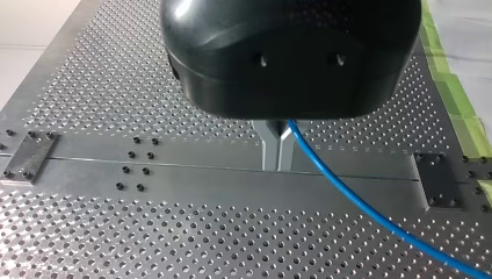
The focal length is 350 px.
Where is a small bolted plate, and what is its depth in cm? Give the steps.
Position in the image: (21, 172)
Endpoints: (13, 185), (46, 133)
Apparent span = sqrt((46 - 13)**2 + (185 - 133)**2) = 62 px
True span ~ 9.8 cm
Distance from the camera = focal length * true span / apparent span = 350 * 9.8 / 62 = 55.3 cm
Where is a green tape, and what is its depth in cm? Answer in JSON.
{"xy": [465, 120], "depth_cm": 61.8}
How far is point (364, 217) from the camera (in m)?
0.494
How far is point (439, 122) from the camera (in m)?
0.614
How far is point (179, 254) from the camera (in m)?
0.457
